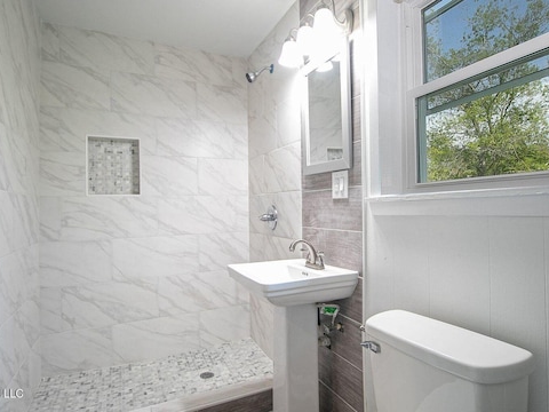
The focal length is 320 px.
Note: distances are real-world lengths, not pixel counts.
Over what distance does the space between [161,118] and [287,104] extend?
103 centimetres

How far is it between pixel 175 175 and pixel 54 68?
1.01 metres

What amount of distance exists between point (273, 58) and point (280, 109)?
0.42 meters

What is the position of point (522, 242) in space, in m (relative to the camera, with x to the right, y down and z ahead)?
(0.65, 0.10, 0.78)

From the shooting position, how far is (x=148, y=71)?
2.49 meters

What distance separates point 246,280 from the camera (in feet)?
4.65

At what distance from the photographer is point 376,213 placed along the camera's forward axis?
1.26 metres

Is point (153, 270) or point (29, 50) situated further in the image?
point (153, 270)

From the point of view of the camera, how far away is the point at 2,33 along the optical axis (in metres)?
1.56

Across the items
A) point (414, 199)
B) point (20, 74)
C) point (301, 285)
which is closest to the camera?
point (414, 199)

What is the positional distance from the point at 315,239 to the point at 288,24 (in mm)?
1391

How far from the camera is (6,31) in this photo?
5.27ft

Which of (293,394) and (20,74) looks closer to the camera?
(293,394)

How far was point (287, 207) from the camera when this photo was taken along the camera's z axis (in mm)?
2025

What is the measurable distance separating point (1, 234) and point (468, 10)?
6.94 ft

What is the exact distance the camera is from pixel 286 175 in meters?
2.04

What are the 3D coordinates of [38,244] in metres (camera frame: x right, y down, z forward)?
(-1.51, 0.25, 2.23)

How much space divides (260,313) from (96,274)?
118cm

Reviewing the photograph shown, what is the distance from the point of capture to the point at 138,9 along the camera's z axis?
210cm

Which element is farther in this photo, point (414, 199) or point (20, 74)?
point (20, 74)

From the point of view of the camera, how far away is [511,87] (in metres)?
0.93

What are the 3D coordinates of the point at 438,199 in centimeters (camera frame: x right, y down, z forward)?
(54, -2, 100)

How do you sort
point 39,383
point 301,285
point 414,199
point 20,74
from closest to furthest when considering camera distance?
point 414,199
point 301,285
point 20,74
point 39,383
